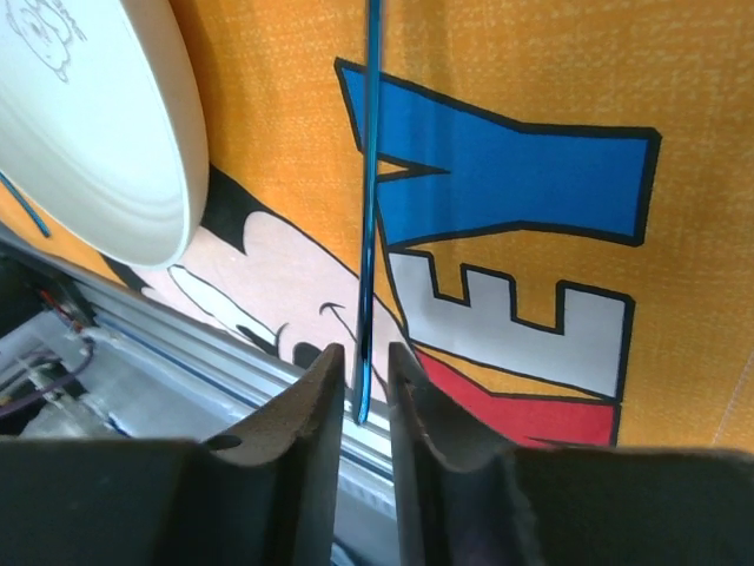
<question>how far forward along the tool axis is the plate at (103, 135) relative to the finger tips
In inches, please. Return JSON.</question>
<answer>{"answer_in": 3.9}</answer>
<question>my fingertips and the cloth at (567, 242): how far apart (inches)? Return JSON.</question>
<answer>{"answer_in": 2.8}</answer>
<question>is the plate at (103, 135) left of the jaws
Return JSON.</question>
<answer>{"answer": true}</answer>
